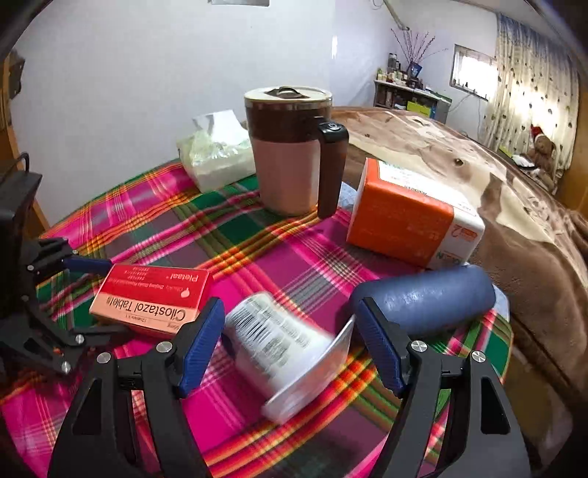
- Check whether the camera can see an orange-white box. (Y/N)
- Y
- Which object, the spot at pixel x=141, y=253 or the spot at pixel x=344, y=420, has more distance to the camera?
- The spot at pixel x=141, y=253, by depth.
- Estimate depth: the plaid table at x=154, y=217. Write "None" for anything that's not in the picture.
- 25.1 cm from the camera.
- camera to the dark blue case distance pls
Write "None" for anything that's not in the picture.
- It's about 16.0 cm away.
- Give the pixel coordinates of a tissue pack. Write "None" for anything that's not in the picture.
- x=217, y=158
